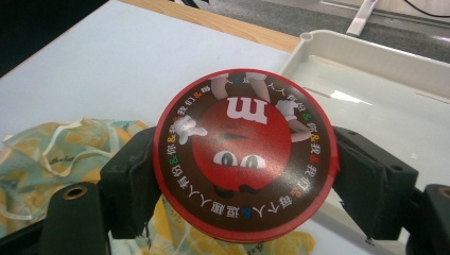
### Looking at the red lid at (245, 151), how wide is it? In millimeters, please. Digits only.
65

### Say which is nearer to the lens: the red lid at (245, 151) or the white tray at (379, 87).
red lid

